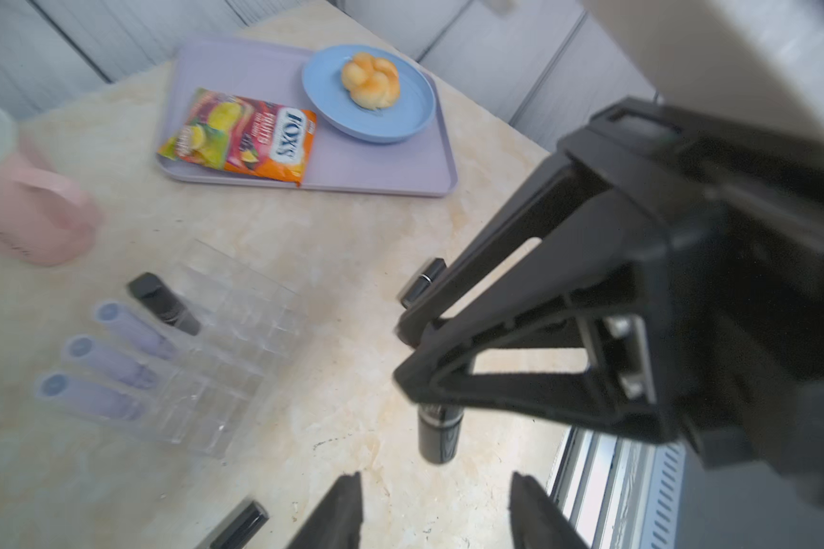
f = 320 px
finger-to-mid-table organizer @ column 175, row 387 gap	292 mm.
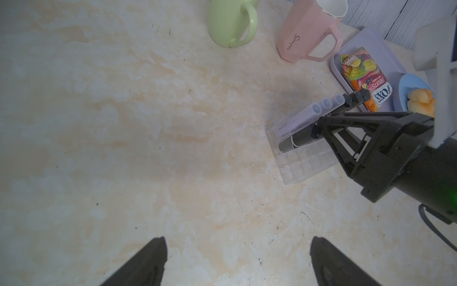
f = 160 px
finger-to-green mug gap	288 mm.
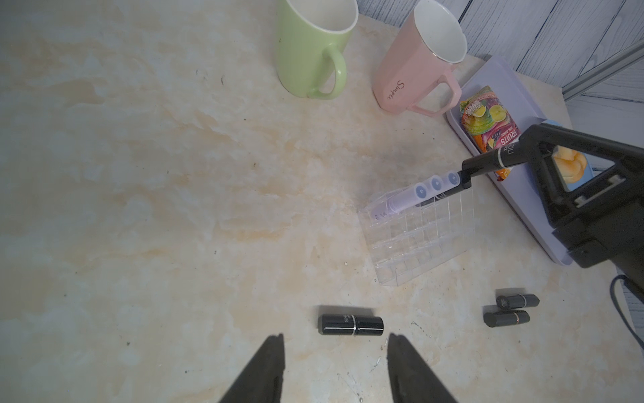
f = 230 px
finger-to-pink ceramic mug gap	292 mm.
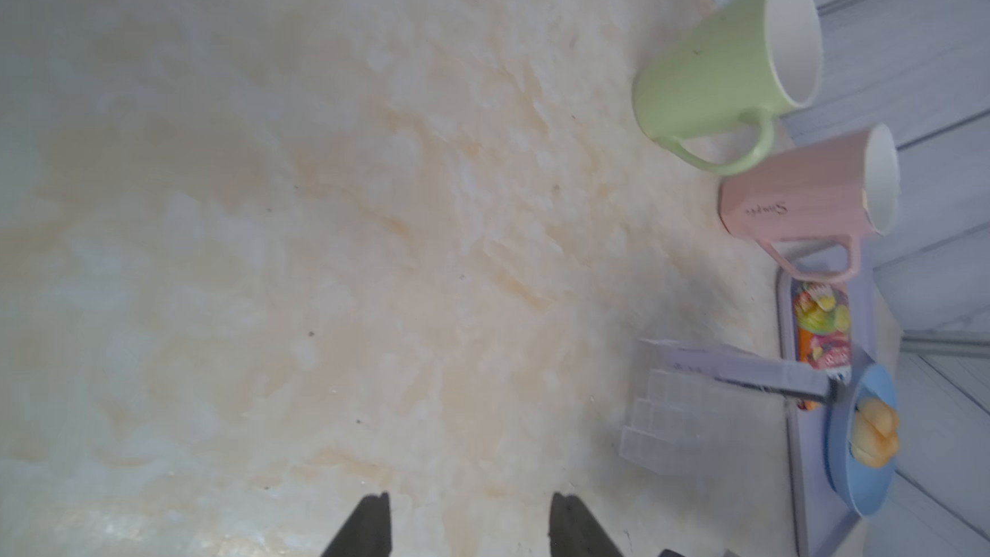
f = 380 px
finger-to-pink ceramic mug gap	380 mm.
